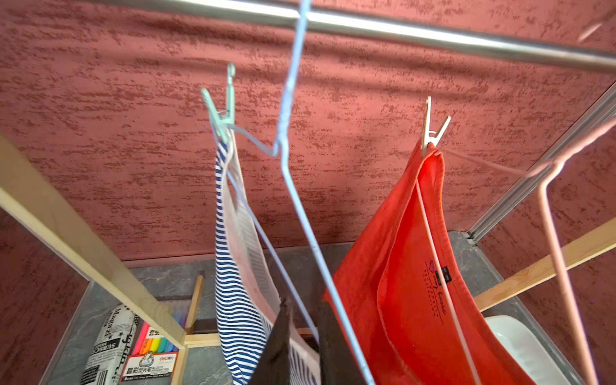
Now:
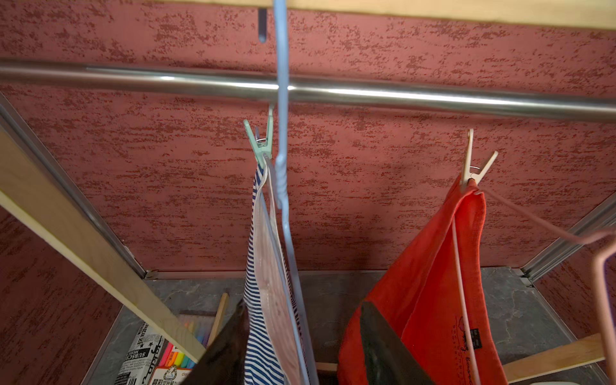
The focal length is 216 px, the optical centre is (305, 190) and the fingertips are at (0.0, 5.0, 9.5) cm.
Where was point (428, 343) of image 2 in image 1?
[400, 290]
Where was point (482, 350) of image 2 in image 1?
[452, 283]
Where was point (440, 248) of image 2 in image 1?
[406, 207]
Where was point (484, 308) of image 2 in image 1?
[450, 249]
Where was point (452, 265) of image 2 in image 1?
[420, 219]
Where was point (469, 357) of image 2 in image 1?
[442, 291]
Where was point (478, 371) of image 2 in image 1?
[451, 300]
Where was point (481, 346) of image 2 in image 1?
[451, 279]
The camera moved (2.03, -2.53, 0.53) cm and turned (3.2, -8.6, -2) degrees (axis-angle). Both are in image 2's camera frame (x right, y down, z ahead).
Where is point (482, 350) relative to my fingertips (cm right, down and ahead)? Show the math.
Same point in image 1: (452, 283)
Lens distortion: small, but non-square pixels can throw off triangulation
Depth by eye: about 18.6 cm
Right of the camera: about 15.3 cm
Down from the camera: about 12.9 cm
From the fingertips = (right, down, depth) - fingertips = (15.3, 12.9, 18.6) - (0.0, 5.0, 9.5) = (15.3, 7.9, 9.1) cm
Would closing now pinch that exact spot? no
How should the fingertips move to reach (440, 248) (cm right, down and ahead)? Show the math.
Same point in image 1: (406, 207)
Lens distortion: small, but non-square pixels can throw off triangulation
Depth by eye: about 28.8 cm
Right of the camera: about 18.0 cm
Down from the camera: about 7.1 cm
From the fingertips = (right, down, depth) - fingertips = (18.0, 7.1, 28.8) - (0.0, 5.0, 9.5) = (18.0, 2.1, 19.3) cm
Would closing now pinch that exact spot? no
